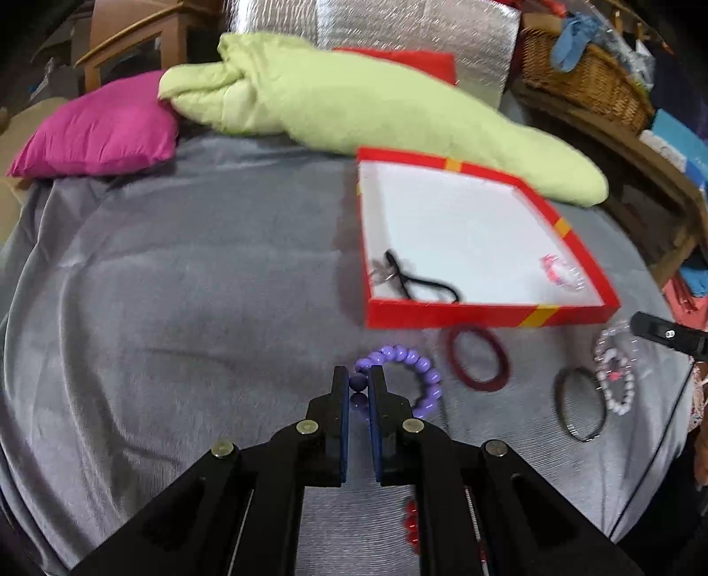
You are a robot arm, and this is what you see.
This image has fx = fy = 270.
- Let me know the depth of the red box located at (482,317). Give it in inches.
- 7 in or so.
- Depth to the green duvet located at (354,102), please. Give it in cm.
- About 30 cm.
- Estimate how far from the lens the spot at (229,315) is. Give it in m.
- The camera is 0.18 m from the spot at (229,315).
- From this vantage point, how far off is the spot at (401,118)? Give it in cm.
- It's 31 cm away.
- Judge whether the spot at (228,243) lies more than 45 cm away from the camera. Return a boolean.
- False
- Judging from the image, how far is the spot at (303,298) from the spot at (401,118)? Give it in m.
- About 0.30 m.
